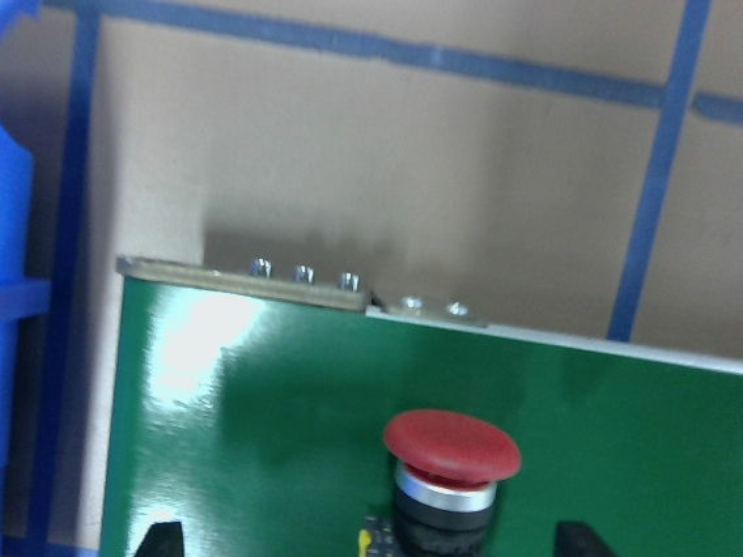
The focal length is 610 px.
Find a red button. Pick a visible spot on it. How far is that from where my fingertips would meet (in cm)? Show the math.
Where the fingertips would meet: at (374, 533), depth: about 16.0 cm
Red button: at (453, 450), depth: about 18.2 cm
Forward = object depth - fingertip depth = 18.2 - 16.0 = 2.2 cm
Right of the fingertips: about 2.5 cm
Down from the fingertips: about -1.7 cm
Total distance = sqrt(forward^2 + right^2 + down^2) = sqrt(2.2^2 + 2.5^2 + (-1.7)^2) = 3.7 cm
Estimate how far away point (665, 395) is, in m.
0.193
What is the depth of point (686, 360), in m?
0.192
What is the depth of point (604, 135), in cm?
24.6
